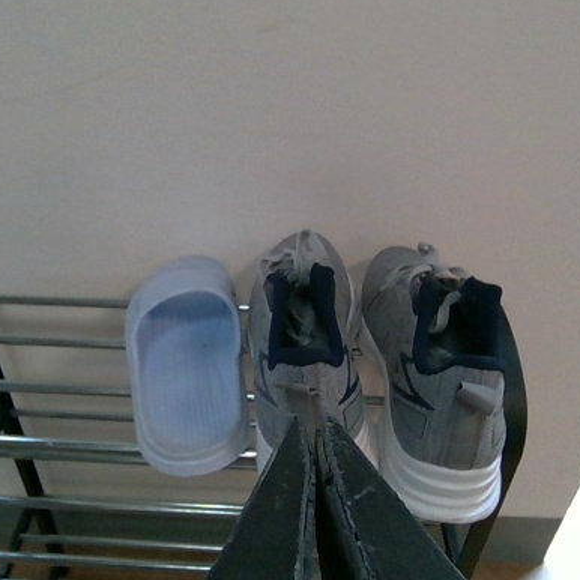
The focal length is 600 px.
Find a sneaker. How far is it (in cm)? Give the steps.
Pixel: (433, 317)
Endpoints: (429, 246), (438, 521)
Apparent size = sqrt((438 - 429)**2 + (521 - 246)**2) = 275 px
Real size ~ 18.7 cm
Distance = focal length * real size / apparent size = 600 * 18.7 / 275 = 40.8 cm
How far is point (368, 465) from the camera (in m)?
0.084
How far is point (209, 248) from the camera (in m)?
0.556
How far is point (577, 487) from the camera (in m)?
0.749
